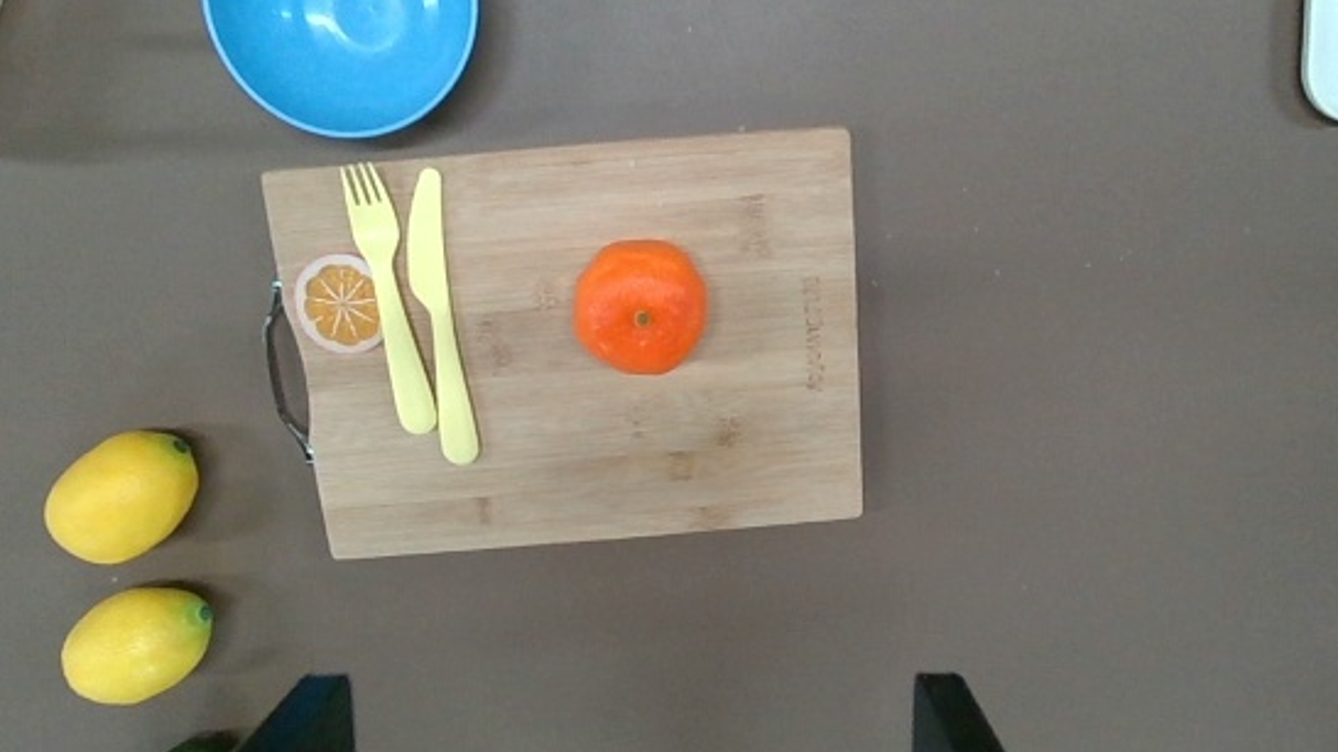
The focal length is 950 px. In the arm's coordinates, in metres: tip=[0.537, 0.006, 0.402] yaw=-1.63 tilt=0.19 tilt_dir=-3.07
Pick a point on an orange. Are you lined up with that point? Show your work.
Orange: at (643, 300)
Going straight down, the gripper lands at: (658, 277)
Gap right in the image ≈ -0.008 m
Gap up in the image ≈ -0.012 m
Image right, in the arm's axes = (cos(yaw), sin(yaw)) = (cos(-1.63), sin(-1.63)) = (-0.059, -0.998)
Image up, in the arm's axes = (-sin(yaw), cos(yaw)) = (0.998, -0.059)
Move = gap right × image right + gap up × image up = -0.008 × (-0.059, -0.998) + (-0.012) × (0.998, -0.059) = (-0.012, 0.009) m
New position = tip + move = (0.537, 0.006) + (-0.012, 0.009) = (0.525, 0.015) m
Length of the move = √((-0.012)² + 0.009²) = 0.015 m
Lined up (within 0.02 m)? 0.015 < 0.02, so yes
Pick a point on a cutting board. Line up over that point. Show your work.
Cutting board: at (741, 437)
Going straight down, the gripper lands at: (658, 277)
Gap right in the image ≈ 0.046 m
Gap up in the image ≈ -0.111 m
Image right, in the arm's axes = (cos(yaw), sin(yaw)) = (cos(-1.63), sin(-1.63)) = (-0.059, -0.998)
Image up, in the arm's axes = (-sin(yaw), cos(yaw)) = (0.998, -0.059)
Move = gap right × image right + gap up × image up = 0.046 × (-0.059, -0.998) + (-0.111) × (0.998, -0.059) = (-0.113, -0.039) m
New position = tip + move = (0.537, 0.006) + (-0.113, -0.039) = (0.424, -0.033) m
Length of the move = √((-0.113)² + (-0.039)²) = 0.120 m
Lined up before the move (within 0.02 m)? 0.120 ≥ 0.02, so no
